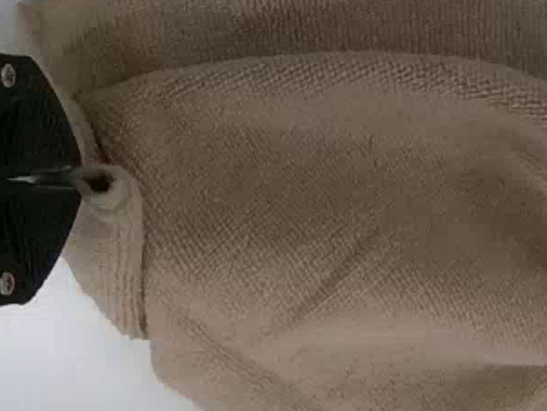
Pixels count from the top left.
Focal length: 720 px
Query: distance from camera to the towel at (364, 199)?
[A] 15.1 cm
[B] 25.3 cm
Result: [B]
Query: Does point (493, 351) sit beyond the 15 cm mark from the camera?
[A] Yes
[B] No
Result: [A]
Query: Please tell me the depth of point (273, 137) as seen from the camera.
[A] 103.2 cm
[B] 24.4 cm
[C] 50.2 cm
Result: [B]
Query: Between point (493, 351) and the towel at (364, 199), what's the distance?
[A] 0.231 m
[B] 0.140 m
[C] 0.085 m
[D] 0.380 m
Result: [C]
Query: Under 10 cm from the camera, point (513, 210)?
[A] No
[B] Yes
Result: [A]
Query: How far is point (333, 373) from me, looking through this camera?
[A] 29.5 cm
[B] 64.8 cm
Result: [A]
